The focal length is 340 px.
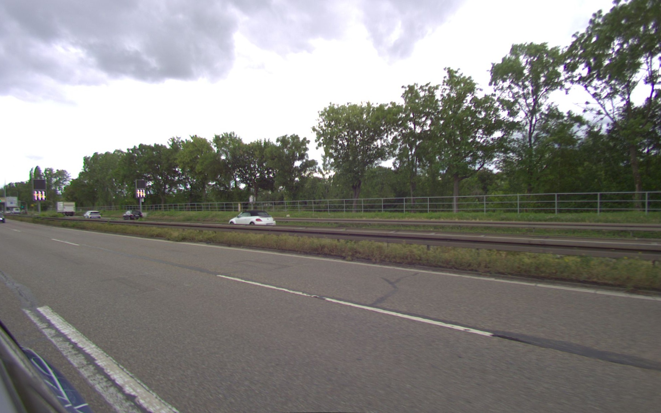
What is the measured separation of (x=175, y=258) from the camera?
10814 mm

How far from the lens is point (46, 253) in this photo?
12.8 meters

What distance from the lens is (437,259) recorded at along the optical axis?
8.54m

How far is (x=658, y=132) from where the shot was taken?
23.6 meters

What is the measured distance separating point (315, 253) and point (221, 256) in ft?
9.97

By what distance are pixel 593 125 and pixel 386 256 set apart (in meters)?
28.4

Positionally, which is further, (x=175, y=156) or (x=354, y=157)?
(x=175, y=156)

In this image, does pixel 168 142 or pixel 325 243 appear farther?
pixel 168 142

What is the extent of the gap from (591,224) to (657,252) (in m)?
12.6

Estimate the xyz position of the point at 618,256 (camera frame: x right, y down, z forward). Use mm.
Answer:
(6256, 1072, 7341)

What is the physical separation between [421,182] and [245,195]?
2568cm

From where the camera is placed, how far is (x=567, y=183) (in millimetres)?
27196

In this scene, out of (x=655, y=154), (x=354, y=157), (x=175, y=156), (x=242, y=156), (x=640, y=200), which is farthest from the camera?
(x=175, y=156)

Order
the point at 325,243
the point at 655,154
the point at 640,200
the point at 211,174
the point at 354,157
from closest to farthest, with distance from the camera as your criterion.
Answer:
the point at 325,243
the point at 640,200
the point at 655,154
the point at 354,157
the point at 211,174

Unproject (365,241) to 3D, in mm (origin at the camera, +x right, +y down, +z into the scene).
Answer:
(1342, 1176, 11398)

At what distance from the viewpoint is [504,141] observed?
25856mm

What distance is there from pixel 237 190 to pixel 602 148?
4131cm

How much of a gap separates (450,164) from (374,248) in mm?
20663

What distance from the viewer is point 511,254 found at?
8.19 metres

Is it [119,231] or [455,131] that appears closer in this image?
[119,231]

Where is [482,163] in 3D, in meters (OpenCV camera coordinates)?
(12.58, -3.28, 27.51)

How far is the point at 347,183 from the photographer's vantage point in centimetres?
3665

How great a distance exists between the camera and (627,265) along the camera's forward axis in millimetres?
6332
